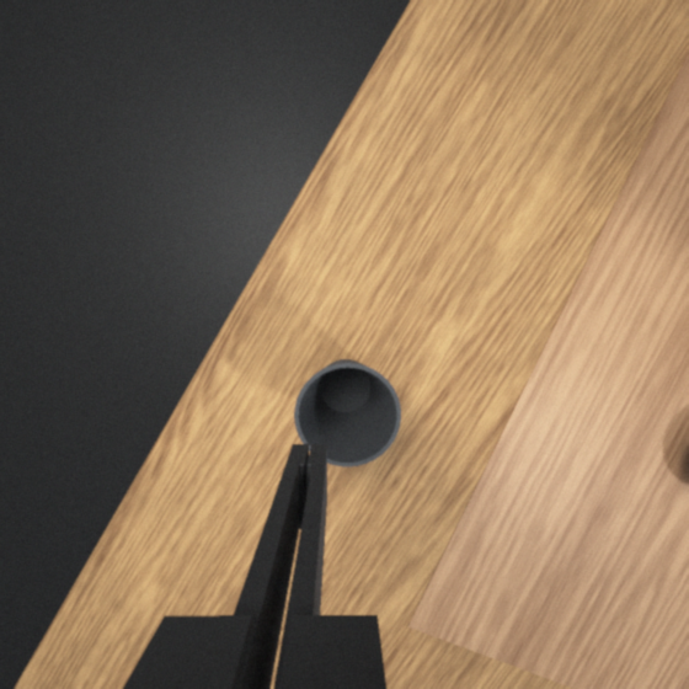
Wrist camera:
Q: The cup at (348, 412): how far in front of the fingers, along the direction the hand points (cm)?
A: 18.1
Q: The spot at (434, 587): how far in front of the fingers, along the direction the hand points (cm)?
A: 19.1
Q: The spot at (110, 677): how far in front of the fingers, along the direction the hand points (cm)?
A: 19.4
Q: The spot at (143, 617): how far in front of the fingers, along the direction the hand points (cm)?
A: 19.2
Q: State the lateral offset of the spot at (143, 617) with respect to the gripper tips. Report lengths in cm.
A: left 17.9
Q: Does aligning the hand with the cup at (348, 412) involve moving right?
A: yes
